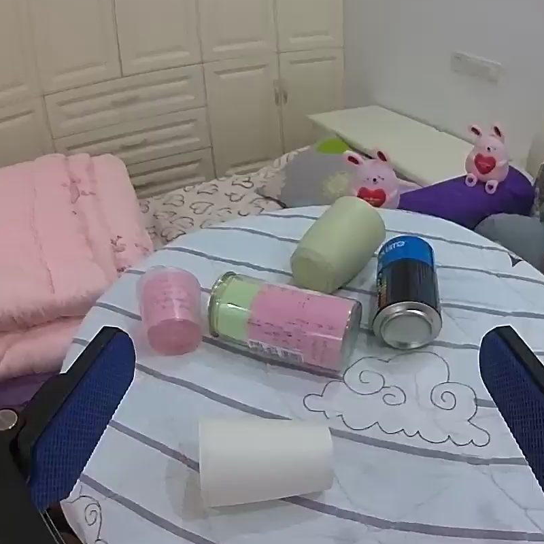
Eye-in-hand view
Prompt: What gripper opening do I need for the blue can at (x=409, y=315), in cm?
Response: 5.8 cm

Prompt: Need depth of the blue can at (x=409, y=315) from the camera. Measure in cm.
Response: 36.0 cm

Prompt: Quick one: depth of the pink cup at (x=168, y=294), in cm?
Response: 38.0 cm

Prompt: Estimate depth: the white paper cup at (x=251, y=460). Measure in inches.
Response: 8.9 in

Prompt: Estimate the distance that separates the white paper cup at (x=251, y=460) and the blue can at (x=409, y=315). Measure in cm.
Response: 19.4 cm

